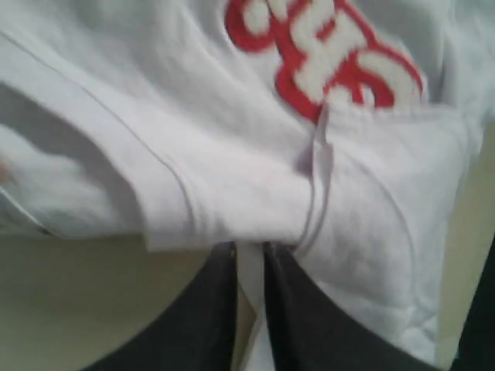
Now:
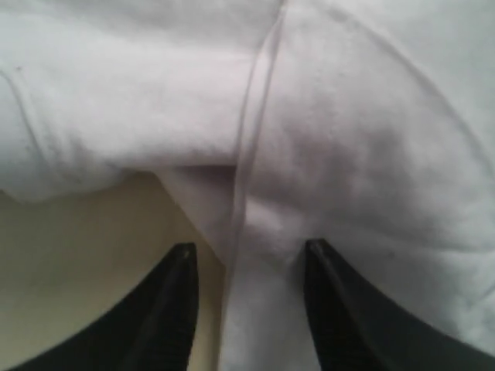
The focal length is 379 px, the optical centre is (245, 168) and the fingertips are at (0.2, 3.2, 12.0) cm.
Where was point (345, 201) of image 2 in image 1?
[351, 276]
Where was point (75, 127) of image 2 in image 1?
[220, 210]
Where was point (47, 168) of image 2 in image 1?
[193, 236]
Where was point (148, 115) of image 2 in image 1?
[260, 207]
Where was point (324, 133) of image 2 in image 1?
[352, 235]
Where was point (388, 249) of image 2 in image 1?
[366, 307]
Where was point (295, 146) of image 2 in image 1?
[335, 240]
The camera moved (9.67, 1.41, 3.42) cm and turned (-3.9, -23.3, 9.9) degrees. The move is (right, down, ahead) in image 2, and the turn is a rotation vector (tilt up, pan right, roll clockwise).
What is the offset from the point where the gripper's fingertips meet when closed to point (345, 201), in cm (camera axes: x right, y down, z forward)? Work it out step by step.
Same point in image 1: (351, 276)
Lens distortion: small
With the camera's turn undone = (351, 276) rotated by (3.9, 23.3, -9.9) degrees = (567, 232)
Shift in x = 567 - 345 = 222 px
Pixels from centre = 567 - 245 = 322 px
Depth = (focal length * move right - pixels from centre * move ahead) / shift = (379 * 9.67 - 322 * 3.42) / 222 = (3664.93 - 1101.24) / 222 = 2563.69 / 222 = 11.5 cm
Right of the camera = (x - centre x) * depth / focal length = (345 - 245) * 11.5 / 379 = 3.0 cm
Down from the camera = (y - centre y) * depth / focal length = (201 - 168) * 11.5 / 379 = 1.0 cm
Offset = (right, down, depth) - fingertips = (3.0, 1.0, 11.5) - (0.2, 3.2, 12.0) = (2.8, -2.2, -0.5) cm
Would the fingertips close on that exact spot? no
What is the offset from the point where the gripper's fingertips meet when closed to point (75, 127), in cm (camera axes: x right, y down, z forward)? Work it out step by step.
Same point in image 1: (220, 210)
Lens distortion: small
With the camera's turn undone = (220, 210) rotated by (3.9, 23.3, -9.9) degrees = (384, 175)
Shift in x = 384 - 75 = 309 px
Pixels from centre = 384 - 245 = 139 px
Depth = (focal length * move right - pixels from centre * move ahead) / shift = (379 * 9.67 - 139 * 3.42) / 309 = (3664.93 - 475.38) / 309 = 3189.55 / 309 = 10.3 cm
Right of the camera = (x - centre x) * depth / focal length = (75 - 245) * 10.3 / 379 = -4.6 cm
Down from the camera = (y - centre y) * depth / focal length = (127 - 168) * 10.3 / 379 = -1.1 cm
Offset = (right, down, depth) - fingertips = (-4.6, -1.1, 10.3) - (0.2, 3.2, 12.0) = (-4.8, -4.3, -1.7) cm
Would the fingertips close on that exact spot? no
